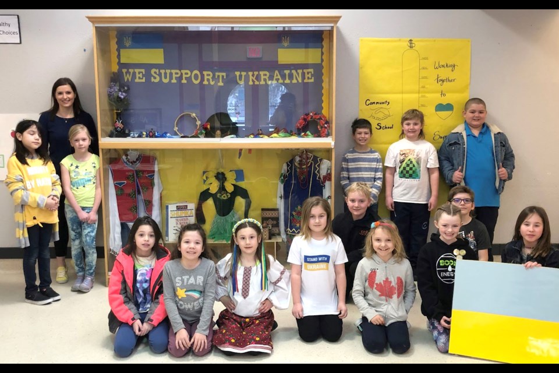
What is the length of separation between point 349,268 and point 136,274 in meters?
1.45

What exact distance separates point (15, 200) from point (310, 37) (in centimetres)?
261

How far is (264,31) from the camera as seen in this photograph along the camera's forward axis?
4141 millimetres

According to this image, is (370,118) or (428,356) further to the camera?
(370,118)

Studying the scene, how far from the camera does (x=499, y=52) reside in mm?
4465

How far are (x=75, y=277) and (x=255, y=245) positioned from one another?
208 centimetres

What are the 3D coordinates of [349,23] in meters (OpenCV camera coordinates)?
(0.61, -1.43, 4.40)

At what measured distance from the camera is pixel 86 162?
400cm

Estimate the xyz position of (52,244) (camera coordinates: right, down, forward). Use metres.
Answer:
(-2.09, 0.53, 4.63)

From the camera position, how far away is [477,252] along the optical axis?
3367mm

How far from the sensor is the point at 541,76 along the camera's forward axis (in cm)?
451

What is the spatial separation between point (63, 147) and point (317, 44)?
2.29 metres

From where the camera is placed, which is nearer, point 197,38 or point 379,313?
point 379,313

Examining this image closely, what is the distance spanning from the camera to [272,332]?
322cm

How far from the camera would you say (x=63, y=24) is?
4.36 meters

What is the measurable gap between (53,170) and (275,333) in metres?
2.06

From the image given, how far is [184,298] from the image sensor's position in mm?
2959

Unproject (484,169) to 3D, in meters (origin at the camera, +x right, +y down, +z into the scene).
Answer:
(1.76, -0.15, 4.32)

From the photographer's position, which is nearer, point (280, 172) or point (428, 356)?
point (428, 356)

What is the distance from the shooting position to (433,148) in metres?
4.32

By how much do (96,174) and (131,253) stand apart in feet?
4.01
